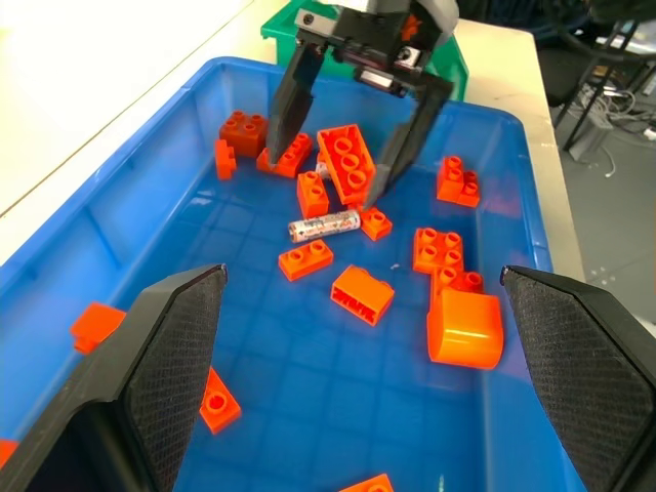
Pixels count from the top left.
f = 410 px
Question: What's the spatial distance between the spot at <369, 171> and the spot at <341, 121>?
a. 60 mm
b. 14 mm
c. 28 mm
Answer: a

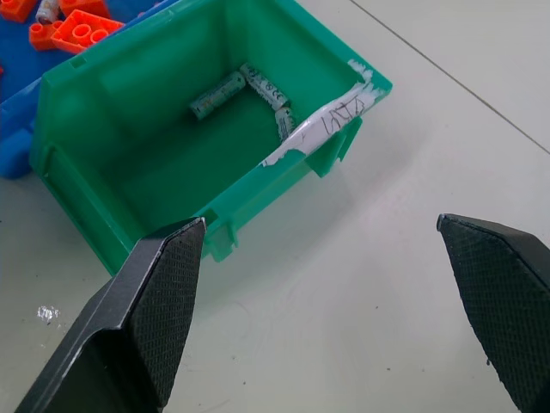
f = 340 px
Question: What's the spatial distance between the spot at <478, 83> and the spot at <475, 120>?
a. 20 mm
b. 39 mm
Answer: b

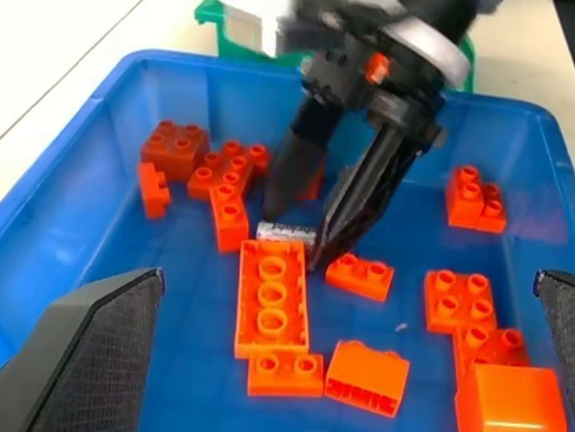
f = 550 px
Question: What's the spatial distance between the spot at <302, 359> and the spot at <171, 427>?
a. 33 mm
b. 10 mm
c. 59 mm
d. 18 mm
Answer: c

